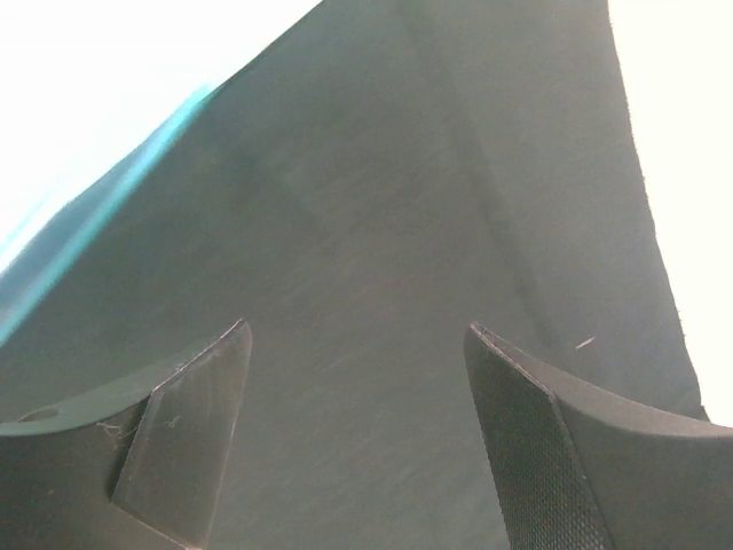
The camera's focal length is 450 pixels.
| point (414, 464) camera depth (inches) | 12.6 |
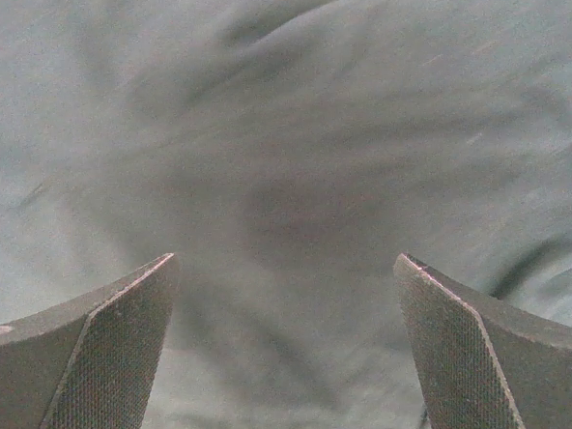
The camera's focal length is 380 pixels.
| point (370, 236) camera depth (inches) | 7.0 |
